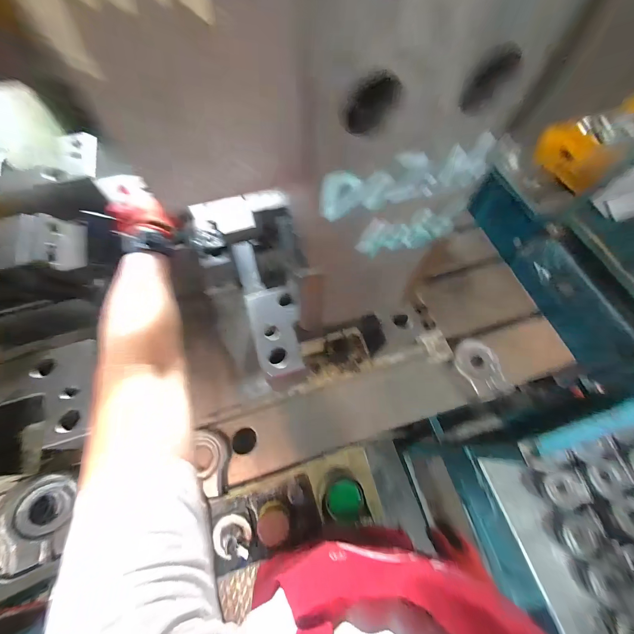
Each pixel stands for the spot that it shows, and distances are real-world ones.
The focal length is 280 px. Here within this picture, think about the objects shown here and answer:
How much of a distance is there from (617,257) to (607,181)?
1.007ft

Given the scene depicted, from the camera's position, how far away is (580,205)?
4.054 ft

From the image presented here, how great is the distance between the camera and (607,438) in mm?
810

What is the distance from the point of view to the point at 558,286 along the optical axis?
1378mm

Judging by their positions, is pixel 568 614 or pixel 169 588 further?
pixel 568 614

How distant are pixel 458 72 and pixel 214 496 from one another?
597mm

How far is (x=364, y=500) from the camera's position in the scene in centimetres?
50.5

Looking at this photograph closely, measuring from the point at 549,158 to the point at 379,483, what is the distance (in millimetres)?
1714

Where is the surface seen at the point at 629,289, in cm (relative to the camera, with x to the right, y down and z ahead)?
(118.9, -10.3, 105.9)

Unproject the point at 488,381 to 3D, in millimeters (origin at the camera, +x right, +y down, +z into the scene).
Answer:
(352, 132, 572)

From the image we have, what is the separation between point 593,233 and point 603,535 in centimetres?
111.2

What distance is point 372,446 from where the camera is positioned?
119.9 centimetres

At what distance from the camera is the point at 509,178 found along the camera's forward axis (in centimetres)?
159.7

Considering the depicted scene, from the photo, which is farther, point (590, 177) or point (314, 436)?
point (590, 177)

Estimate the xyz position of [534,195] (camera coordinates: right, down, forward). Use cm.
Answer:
(113.0, -63.3, 144.7)

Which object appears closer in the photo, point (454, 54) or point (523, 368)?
point (454, 54)

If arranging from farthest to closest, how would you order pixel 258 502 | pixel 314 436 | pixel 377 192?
pixel 314 436
pixel 258 502
pixel 377 192

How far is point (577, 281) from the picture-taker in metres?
1.28

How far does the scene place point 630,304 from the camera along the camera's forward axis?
104.7 centimetres

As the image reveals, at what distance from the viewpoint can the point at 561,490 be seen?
2.634 ft

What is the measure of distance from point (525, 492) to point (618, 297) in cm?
86.0

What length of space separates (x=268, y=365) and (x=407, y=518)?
3.411 ft

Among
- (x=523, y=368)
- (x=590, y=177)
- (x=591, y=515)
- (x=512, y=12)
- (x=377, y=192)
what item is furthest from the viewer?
(x=590, y=177)
